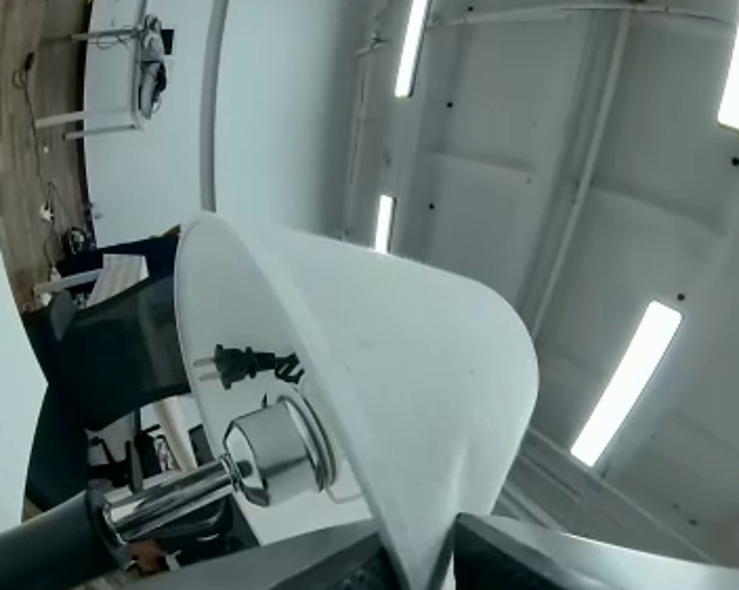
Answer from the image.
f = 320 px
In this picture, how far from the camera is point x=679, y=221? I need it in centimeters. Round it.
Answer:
162 centimeters from the camera.
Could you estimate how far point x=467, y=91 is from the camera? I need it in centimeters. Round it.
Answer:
Around 291 centimeters.
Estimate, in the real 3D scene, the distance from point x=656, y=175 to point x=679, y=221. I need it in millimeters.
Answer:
Just about 385 millimeters.
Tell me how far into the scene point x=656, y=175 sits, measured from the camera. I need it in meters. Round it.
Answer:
That's 1.72 meters.
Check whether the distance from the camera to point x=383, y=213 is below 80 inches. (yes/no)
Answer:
No
